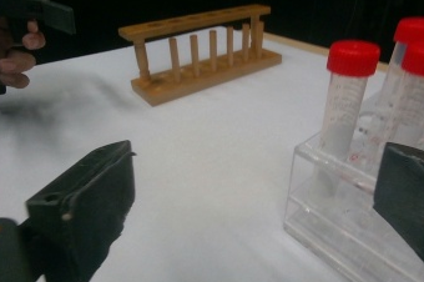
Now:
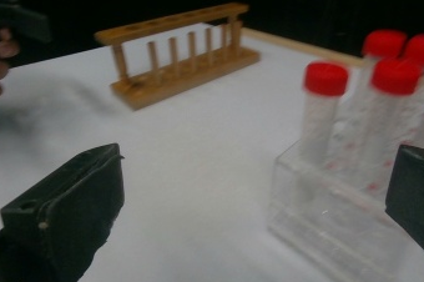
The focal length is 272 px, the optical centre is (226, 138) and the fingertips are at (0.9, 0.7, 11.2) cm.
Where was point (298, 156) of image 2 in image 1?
[320, 147]
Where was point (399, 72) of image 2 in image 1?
out of view
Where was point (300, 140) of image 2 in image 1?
[322, 130]
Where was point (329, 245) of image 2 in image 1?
[351, 246]
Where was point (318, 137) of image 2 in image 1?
[342, 126]
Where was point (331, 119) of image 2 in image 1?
[357, 105]
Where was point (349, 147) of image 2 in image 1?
[376, 141]
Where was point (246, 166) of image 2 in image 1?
[263, 164]
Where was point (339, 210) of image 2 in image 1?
[362, 208]
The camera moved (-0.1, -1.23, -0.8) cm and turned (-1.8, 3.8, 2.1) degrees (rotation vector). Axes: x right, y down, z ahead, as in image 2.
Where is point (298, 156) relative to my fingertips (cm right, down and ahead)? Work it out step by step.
Match in image 1: (320, 147)
Lens distortion: small
Without the rotation = (320, 147) rotated by (1.8, -3.8, -2.1) degrees = (300, 135)
Disparity in y = 135 − 156 = -21 px
Pixels from centre = 135 − 138 = -3 px
Depth = (focal length × move down − pixels from centre × move ahead) / disparity = (272 × (-1.23) − (-3) × (-0.8)) / (-21) = (-334.56 − 2.4) / (-21) = -336.96 / (-21) = 16.0 cm
Right of the camera = (x − centre x) × depth / focal length = (298 − 226) × 16.0 / 272 = 4.2 cm
Down from the camera = (y − centre y) × depth / focal length = (156 − 138) × 16.0 / 272 = 1.1 cm
Offset = (right, down, depth) − fingertips = (4.2, 1.1, 16.0) − (0.9, 0.7, 11.2) = (3.3, 0.4, 4.8) cm
Would the fingertips close on that exact spot? no
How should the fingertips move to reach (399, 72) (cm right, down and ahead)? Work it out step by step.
Match in image 1: out of view, so can't triangulate
Depth by eye ≈ 12.5 cm
Right of the camera = (x − centre x) × depth / focal length = (399 − 226) × 12.5 / 272 = 8.0 cm
Down from the camera = (y − centre y) × depth / focal length = (72 − 138) × 12.5 / 272 = -3.0 cm
Offset = (right, down, depth) − fingertips = (8.0, -3.0, 12.5) − (0.9, 0.7, 11.2) = (7.1, -3.7, 1.3) cm
Would the fingertips close on that exact spot? no
